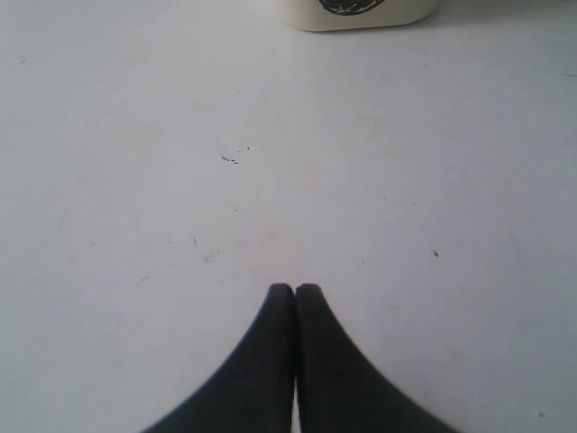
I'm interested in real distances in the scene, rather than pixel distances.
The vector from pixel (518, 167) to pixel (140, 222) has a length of 0.24 metres.
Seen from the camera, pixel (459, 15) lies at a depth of 0.41 metres.
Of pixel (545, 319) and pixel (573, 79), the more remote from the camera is pixel (573, 79).
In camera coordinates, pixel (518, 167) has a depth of 0.29 metres.
